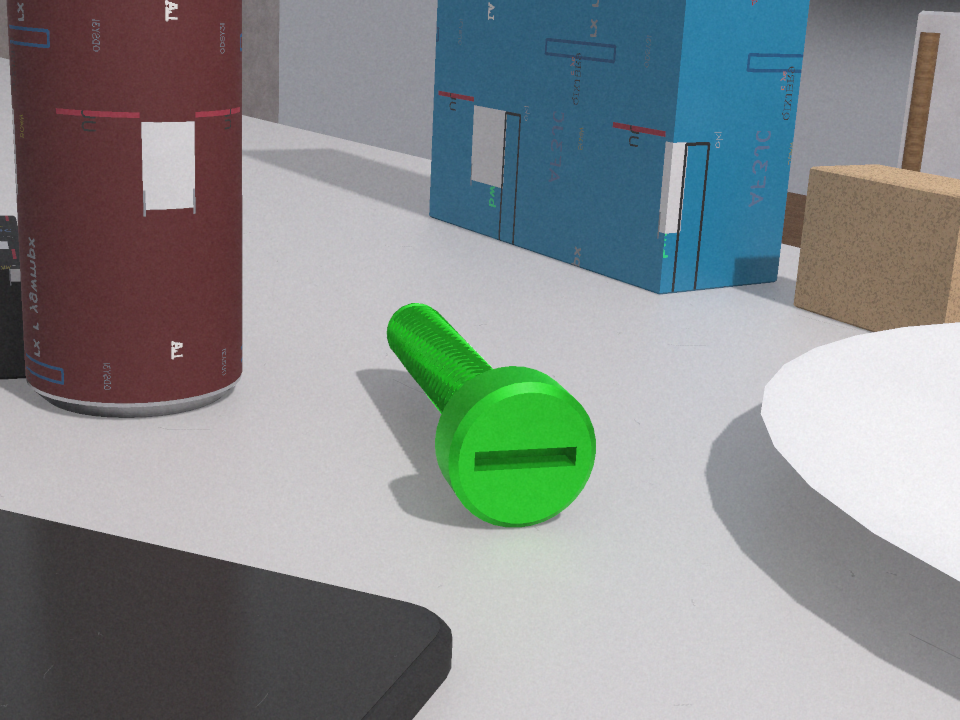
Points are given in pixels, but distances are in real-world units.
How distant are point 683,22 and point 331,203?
23.3 cm

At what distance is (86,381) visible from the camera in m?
0.300

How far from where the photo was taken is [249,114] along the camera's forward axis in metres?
4.893

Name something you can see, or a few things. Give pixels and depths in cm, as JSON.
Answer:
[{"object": "bolt", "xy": [496, 424], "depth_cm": 24.6}]

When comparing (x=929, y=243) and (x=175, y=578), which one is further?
(x=929, y=243)

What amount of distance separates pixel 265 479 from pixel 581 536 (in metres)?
0.069

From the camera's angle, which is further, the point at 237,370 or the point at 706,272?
the point at 706,272

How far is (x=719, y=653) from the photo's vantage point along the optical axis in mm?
210

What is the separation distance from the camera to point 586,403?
33.5 centimetres

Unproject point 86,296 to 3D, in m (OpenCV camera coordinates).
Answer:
(-0.090, -0.015, 0.294)

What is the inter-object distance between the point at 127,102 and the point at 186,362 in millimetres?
62

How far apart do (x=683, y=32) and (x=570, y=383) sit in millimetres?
151

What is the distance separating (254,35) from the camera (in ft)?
15.907

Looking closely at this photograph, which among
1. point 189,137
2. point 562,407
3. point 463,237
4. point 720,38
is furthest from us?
point 463,237

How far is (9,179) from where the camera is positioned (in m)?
0.637

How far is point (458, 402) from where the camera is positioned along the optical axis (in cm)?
25.1

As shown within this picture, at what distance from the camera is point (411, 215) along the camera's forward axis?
0.596 meters

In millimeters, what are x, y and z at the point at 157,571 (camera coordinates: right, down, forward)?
(-53, 35, 210)
